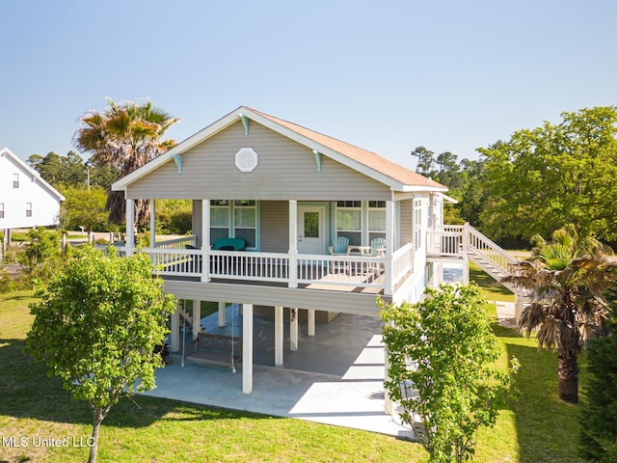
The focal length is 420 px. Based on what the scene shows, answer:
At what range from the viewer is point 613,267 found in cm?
1059

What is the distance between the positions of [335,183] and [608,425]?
753cm

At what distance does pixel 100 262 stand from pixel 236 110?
5793 millimetres

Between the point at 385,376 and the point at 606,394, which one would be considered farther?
the point at 385,376

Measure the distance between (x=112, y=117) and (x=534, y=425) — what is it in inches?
751

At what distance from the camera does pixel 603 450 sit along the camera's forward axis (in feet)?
22.6

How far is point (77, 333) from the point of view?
306 inches

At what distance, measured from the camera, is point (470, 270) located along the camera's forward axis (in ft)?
112

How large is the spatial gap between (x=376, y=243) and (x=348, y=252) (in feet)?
3.35

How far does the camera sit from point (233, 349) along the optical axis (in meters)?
13.4

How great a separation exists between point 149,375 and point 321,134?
41.7ft

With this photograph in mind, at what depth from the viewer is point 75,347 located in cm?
767

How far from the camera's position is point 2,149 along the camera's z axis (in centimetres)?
3569

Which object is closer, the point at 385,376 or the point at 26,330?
the point at 385,376

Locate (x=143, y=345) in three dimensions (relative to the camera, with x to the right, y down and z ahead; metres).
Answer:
(-3.20, 2.21, 8.14)

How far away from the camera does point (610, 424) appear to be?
6.75 meters

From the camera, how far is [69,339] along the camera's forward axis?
26.0ft

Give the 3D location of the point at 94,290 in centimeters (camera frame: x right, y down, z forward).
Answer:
(-384, 107, 758)

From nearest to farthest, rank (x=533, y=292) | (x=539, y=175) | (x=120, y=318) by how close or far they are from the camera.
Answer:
(x=120, y=318)
(x=533, y=292)
(x=539, y=175)

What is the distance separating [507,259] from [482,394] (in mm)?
14183

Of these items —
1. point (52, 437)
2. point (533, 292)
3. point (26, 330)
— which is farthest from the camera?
point (26, 330)

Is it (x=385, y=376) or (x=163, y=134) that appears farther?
(x=163, y=134)

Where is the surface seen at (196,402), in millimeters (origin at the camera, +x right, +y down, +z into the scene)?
(-2968, 4522, 11125)
